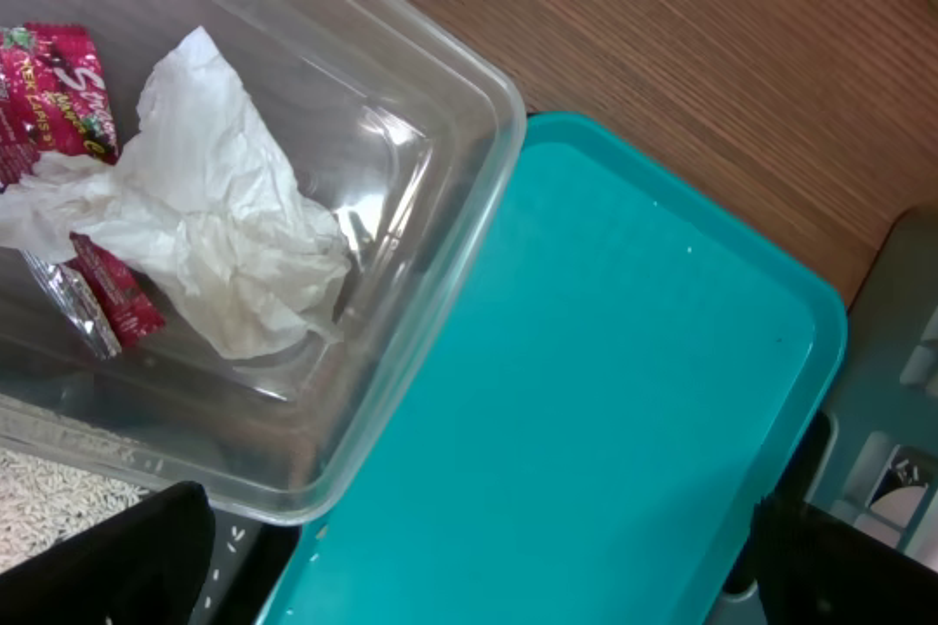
What's the remaining forward stroke to the white tissue at pixel (198, 210)? Reply in plain English. -> Something like 16.5 cm.
my fingertips and the red wrapper at pixel (18, 77), less than 40 cm apart? Reply YES or NO. -> YES.
What planar nudge makes the fingers point straight at the white tissue at pixel (198, 210)? Reply in plain English. -> Shift it 12.2 cm left and 0.6 cm up.
